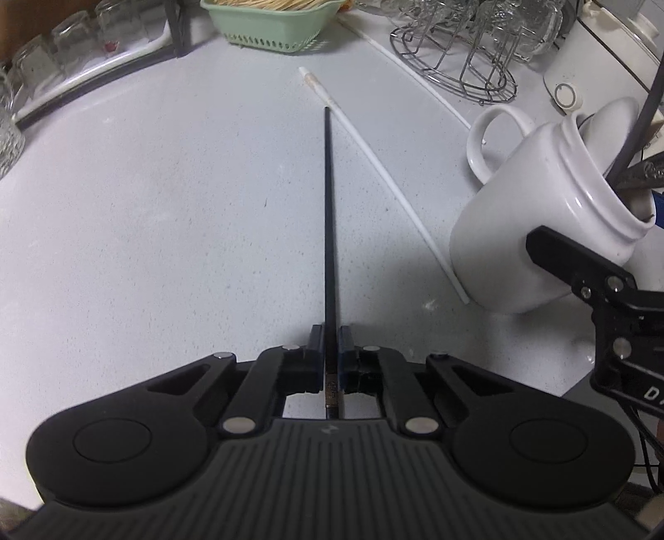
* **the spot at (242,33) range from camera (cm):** 24
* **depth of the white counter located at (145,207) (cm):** 19
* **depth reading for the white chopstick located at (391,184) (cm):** 22
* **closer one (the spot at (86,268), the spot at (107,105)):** spot at (86,268)
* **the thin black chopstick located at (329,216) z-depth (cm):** 20
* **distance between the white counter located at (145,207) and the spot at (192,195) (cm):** 4
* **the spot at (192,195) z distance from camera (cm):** 20
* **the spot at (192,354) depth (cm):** 16
